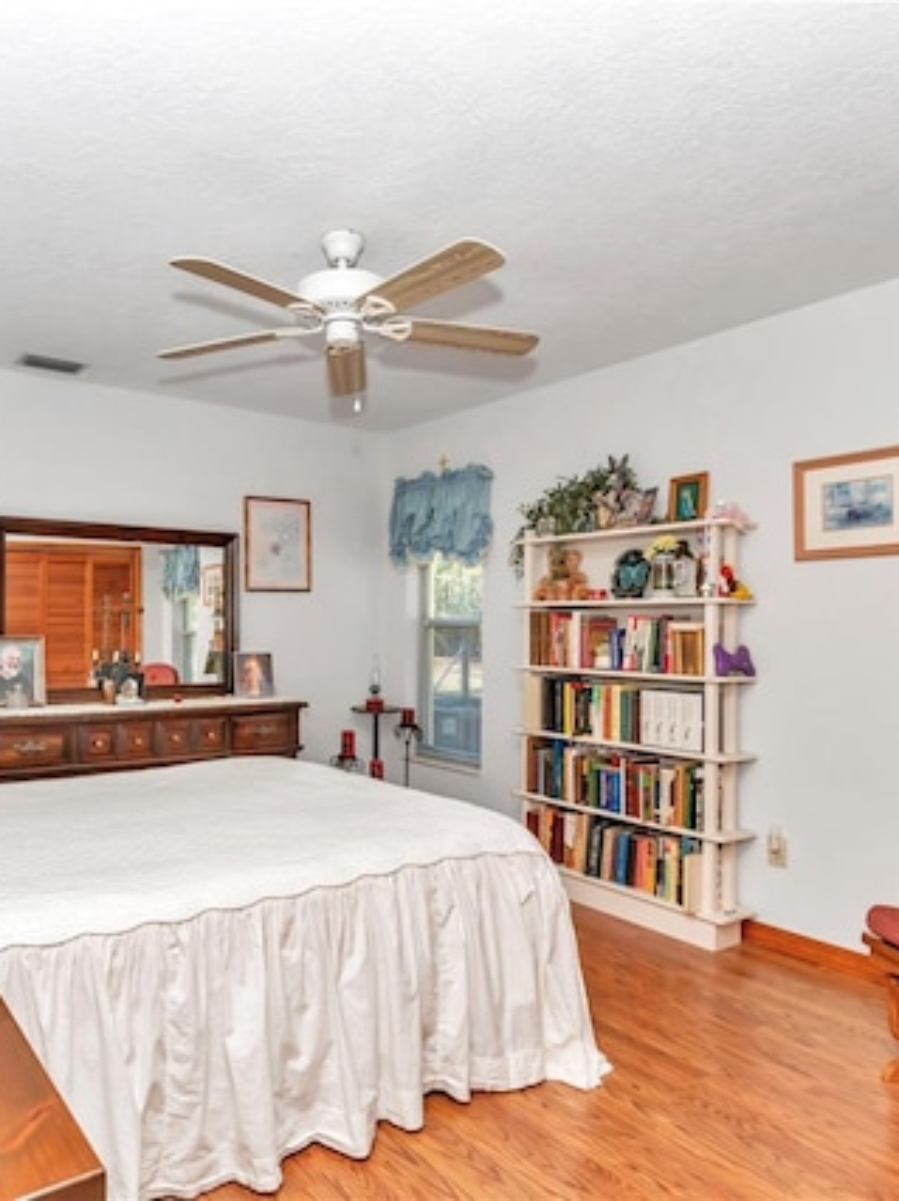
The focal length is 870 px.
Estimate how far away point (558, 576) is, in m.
4.332
